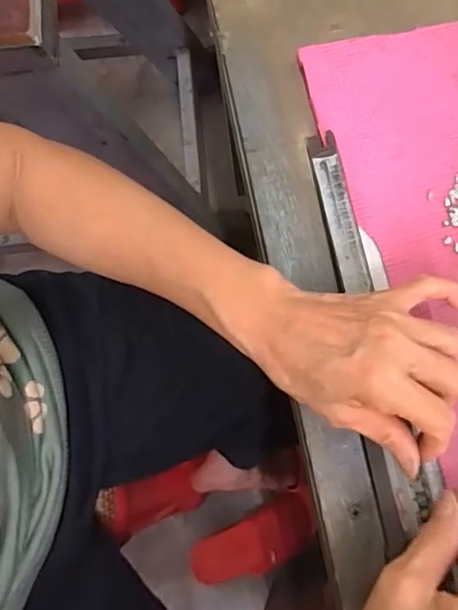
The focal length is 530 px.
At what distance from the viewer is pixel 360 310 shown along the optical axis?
0.311 m

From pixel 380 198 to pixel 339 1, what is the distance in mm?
175

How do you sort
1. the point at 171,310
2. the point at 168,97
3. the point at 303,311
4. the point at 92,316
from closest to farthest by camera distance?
1. the point at 303,311
2. the point at 92,316
3. the point at 171,310
4. the point at 168,97

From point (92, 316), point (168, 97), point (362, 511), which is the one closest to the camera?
point (362, 511)

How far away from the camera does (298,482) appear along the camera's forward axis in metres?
1.007

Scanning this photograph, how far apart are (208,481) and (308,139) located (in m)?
0.698

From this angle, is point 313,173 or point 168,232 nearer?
point 168,232

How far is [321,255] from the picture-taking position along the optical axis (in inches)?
14.84

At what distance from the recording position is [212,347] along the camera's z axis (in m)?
0.603

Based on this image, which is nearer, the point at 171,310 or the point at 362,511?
the point at 362,511

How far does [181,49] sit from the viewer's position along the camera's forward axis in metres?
0.952

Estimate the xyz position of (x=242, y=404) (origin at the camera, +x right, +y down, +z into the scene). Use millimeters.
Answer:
(18, 97, 613)

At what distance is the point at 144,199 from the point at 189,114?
2.199 ft

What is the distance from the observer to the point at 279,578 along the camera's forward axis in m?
0.986

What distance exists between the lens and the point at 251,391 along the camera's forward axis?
2.010 feet

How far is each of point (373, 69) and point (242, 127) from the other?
0.368 feet

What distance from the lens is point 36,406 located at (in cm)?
45.1

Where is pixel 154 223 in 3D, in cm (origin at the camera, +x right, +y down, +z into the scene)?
(-4.6, -5.6, 33.6)

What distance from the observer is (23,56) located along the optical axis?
1.572ft

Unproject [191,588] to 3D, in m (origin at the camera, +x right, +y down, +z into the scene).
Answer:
(-0.055, 0.455, 1.029)

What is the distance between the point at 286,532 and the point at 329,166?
0.796 meters

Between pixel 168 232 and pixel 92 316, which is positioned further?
pixel 92 316

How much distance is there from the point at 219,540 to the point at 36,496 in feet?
2.146
